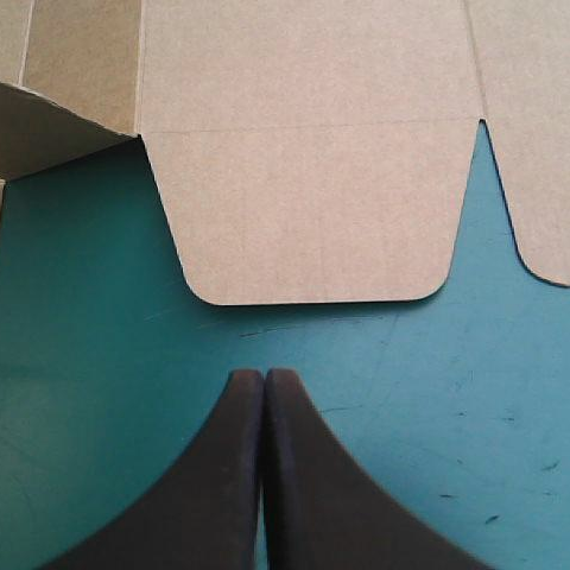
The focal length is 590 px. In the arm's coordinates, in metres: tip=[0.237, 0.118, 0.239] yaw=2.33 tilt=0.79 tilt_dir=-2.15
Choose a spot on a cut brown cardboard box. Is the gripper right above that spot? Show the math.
Cut brown cardboard box: pixel (306, 127)
Spot straight below the gripper: (333, 465)
Gap right in the picture ≈ -0.008 m
Gap up in the picture ≈ 0.177 m
Picture right, in the arm's axes = (cos(yaw), sin(yaw)) = (cos(2.33), sin(2.33)) = (-0.688, 0.725)
Picture up, in the arm's axes = (-sin(yaw), cos(yaw)) = (-0.725, -0.688)
Move = gap right * picture right + gap up * picture up = -0.008 * (-0.688, 0.725) + 0.177 * (-0.725, -0.688) = (-0.123, -0.128) m
Goal = tip + move = (0.237, 0.118) + (-0.123, -0.128) = (0.114, -0.010) m
Length of the move = sqrt((-0.123)^2 + (-0.128)^2) = 0.178 m
Lined up (within 0.02 m)? 0.178 >= 0.02, so no
